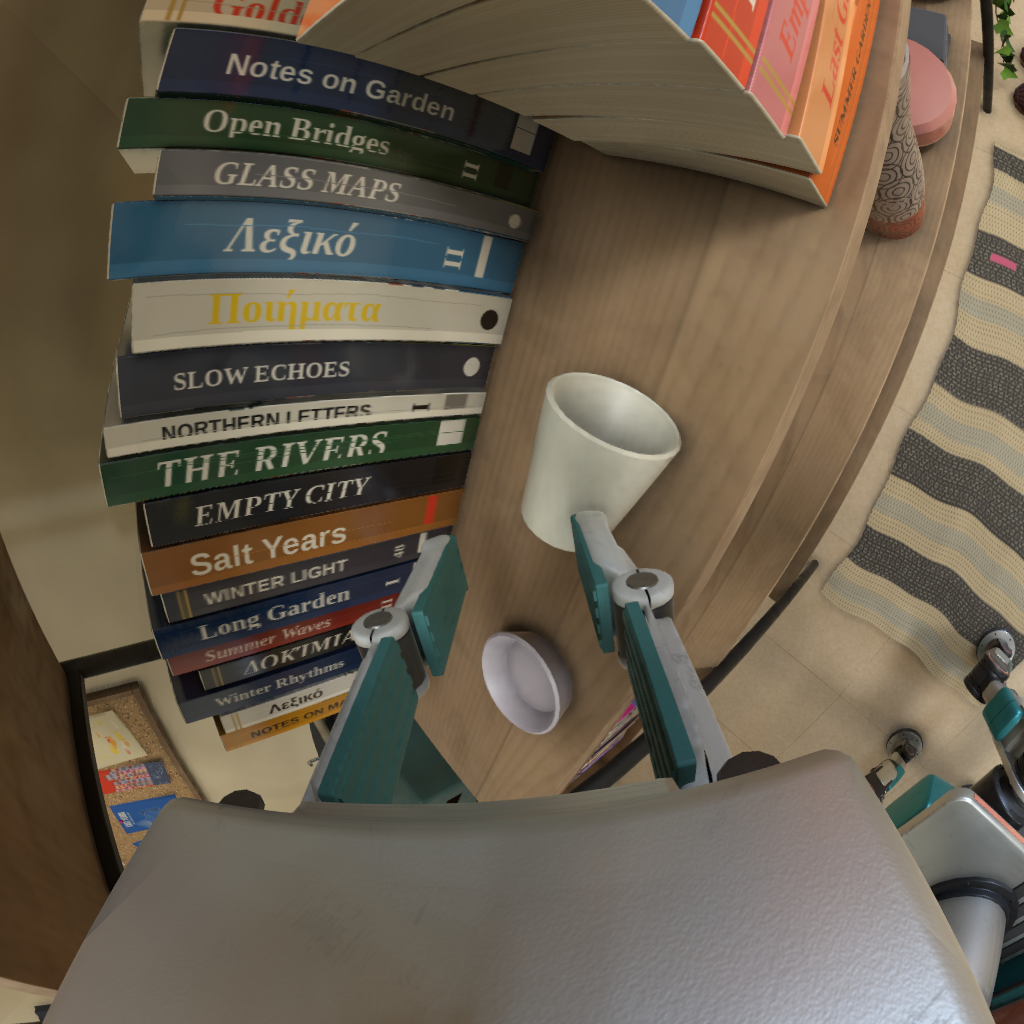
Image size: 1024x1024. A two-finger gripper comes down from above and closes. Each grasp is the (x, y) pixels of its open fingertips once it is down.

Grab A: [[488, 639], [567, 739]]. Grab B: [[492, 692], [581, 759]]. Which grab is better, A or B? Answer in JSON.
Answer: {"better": "A", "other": "slips"}

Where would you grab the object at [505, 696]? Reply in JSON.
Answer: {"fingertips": [[504, 615], [570, 733]]}

